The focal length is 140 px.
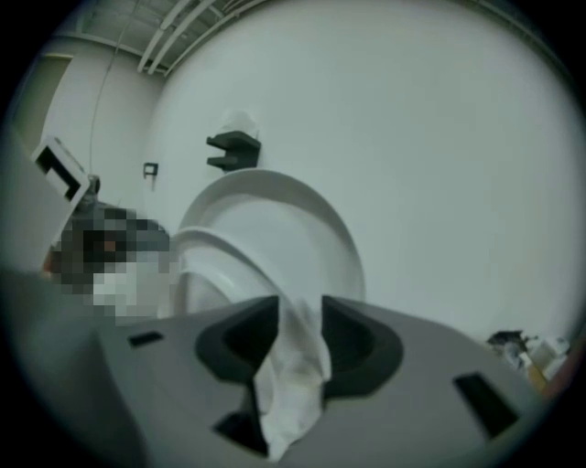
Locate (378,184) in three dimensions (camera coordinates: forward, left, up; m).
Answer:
(0.277, -0.183, 0.105)

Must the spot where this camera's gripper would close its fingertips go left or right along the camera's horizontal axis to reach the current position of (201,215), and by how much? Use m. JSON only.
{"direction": "left", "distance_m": 0.167}

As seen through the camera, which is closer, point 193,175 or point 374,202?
point 374,202

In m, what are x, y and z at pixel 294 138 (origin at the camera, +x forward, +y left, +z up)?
(0.338, 0.009, 0.254)

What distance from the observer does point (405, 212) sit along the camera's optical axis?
261 mm

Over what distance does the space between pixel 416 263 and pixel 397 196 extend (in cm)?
16.4

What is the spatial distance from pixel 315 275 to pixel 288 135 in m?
0.371

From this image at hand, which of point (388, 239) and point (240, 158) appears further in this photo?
point (240, 158)

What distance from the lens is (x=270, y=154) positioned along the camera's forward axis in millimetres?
372

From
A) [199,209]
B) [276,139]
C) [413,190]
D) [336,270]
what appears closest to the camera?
[336,270]

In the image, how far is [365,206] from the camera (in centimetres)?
29.5

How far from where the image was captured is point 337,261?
6.35 inches

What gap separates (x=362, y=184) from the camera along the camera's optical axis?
29.1 cm

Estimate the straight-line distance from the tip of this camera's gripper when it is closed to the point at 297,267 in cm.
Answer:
7.4

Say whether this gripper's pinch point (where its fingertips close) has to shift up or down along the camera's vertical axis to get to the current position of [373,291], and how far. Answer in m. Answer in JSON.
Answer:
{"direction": "down", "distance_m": 0.104}

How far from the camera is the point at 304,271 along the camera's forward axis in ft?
0.578

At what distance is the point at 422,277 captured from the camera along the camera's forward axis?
256mm

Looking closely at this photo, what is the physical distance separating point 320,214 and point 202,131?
0.738m

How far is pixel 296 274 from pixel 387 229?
0.240 metres

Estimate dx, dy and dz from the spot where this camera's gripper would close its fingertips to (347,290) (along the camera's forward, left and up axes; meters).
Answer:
(0.042, -0.065, -0.017)

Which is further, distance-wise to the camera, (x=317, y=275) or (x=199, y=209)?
(x=199, y=209)

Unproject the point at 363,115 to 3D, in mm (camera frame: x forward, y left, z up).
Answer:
(260, -161, 283)

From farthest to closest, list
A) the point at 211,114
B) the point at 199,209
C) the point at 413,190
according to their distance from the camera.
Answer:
the point at 211,114, the point at 413,190, the point at 199,209

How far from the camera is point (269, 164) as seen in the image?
378mm

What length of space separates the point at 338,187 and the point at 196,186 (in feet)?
2.050

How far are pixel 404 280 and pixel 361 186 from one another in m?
0.254

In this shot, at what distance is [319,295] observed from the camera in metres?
0.168
